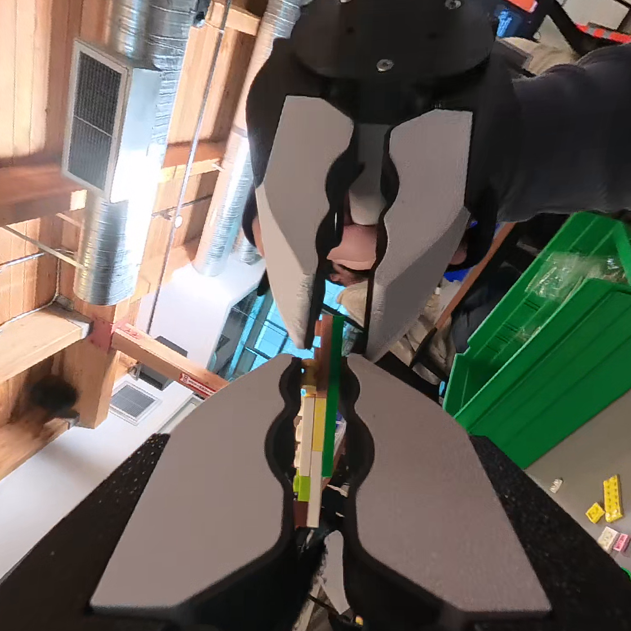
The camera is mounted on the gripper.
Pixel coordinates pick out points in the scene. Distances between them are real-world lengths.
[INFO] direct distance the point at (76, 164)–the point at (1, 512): 2.95m.
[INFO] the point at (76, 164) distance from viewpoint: 2.70m.
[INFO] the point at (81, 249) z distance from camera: 3.04m.
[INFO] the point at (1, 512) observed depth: 3.59m.
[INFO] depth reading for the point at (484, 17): 0.18m.
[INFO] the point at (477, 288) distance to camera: 1.96m.
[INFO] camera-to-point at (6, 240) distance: 3.34m.
